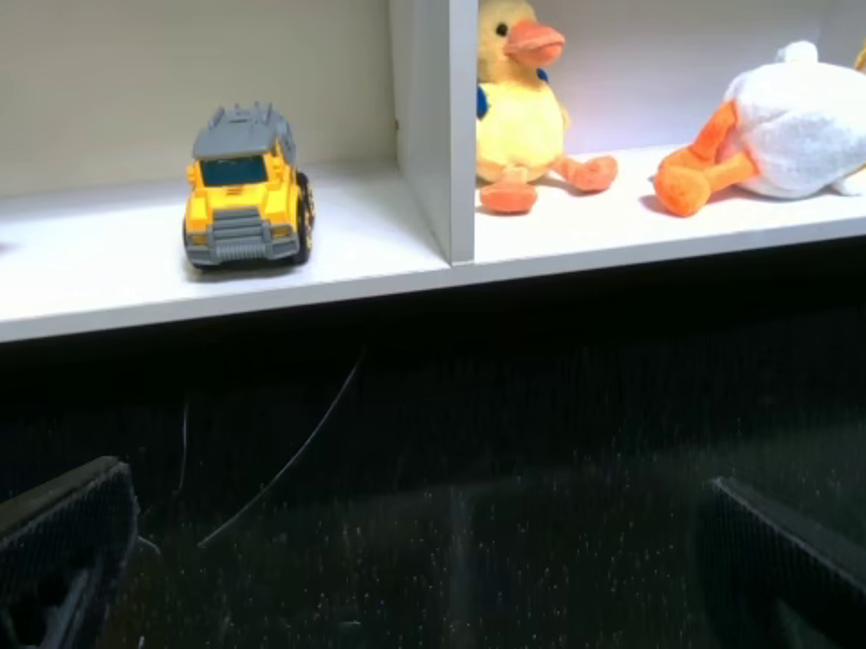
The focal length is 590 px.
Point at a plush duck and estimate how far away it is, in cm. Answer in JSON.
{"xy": [814, 118], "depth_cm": 31.0}
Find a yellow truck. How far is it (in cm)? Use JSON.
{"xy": [248, 222], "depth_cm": 29.1}
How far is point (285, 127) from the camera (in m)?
0.332
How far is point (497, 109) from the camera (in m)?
0.350
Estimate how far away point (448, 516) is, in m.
0.282
